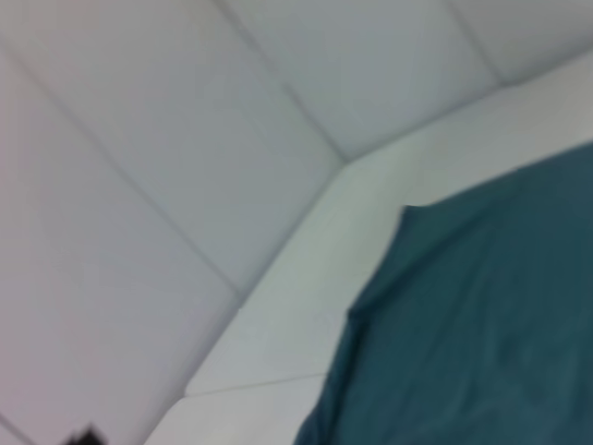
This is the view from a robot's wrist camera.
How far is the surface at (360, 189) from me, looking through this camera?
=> 46.6in
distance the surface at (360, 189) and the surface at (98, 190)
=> 17.6in
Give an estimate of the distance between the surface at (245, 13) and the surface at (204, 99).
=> 8.1in
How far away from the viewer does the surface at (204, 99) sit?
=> 46.5in
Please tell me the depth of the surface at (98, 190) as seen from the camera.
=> 40.9in
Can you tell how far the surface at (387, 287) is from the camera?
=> 31.5in
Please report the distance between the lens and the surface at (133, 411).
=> 39.8in
